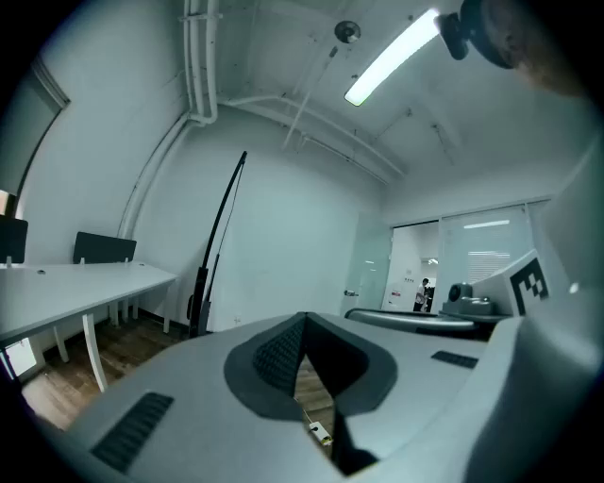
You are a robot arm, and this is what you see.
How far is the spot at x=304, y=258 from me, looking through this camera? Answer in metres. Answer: Roughly 2.07 metres from the viewpoint.
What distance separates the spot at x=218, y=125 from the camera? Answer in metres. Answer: Roughly 1.68 metres from the viewpoint.
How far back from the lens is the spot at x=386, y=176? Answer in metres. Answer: It's roughly 2.56 metres from the lens.
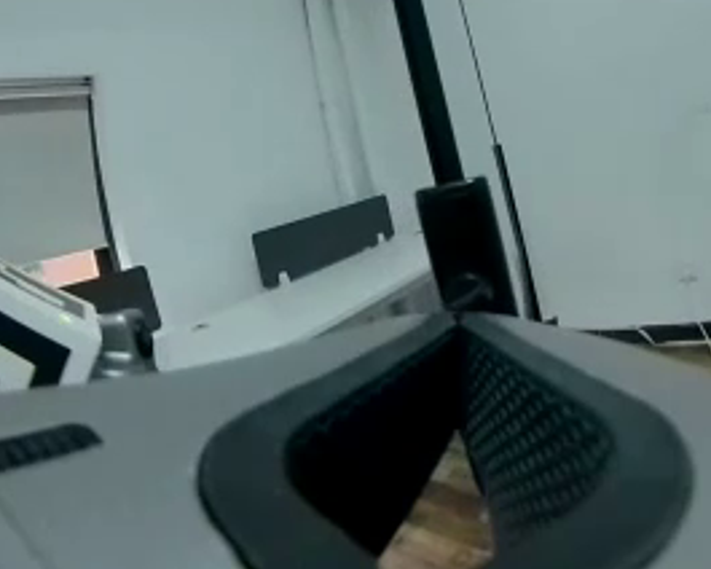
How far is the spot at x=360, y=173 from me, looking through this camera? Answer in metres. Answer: Roughly 2.29 metres from the viewpoint.
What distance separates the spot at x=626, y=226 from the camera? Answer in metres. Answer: Roughly 1.59 metres from the viewpoint.
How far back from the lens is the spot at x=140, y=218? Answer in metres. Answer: It's roughly 1.70 metres from the lens.
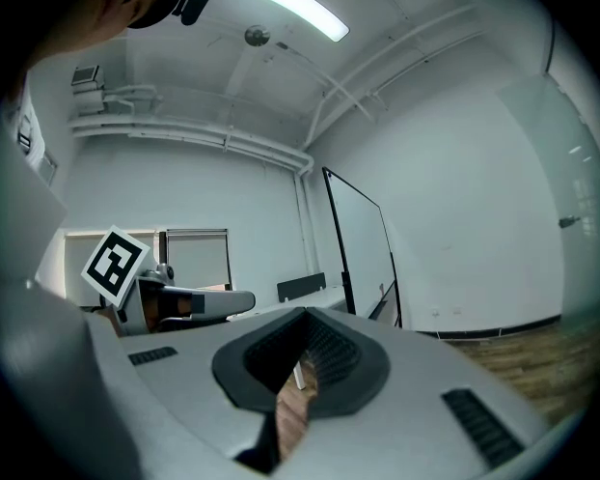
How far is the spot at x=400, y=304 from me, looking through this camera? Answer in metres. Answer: Roughly 1.52 metres from the viewpoint.
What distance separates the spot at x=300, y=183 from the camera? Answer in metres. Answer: Roughly 2.51 metres from the viewpoint.
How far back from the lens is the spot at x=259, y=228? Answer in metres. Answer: It's roughly 1.99 metres from the lens.
